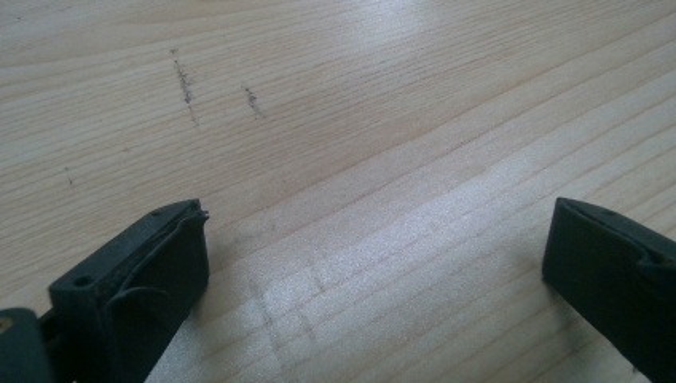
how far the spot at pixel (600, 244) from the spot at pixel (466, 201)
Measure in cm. ~4.1 cm
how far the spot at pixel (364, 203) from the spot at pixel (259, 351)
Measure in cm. ~5.0 cm
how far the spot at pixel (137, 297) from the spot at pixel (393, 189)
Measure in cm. ~7.3 cm
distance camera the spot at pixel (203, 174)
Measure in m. ~0.110 m
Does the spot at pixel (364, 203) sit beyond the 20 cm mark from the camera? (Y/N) N
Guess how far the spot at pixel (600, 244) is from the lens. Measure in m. ~0.067 m
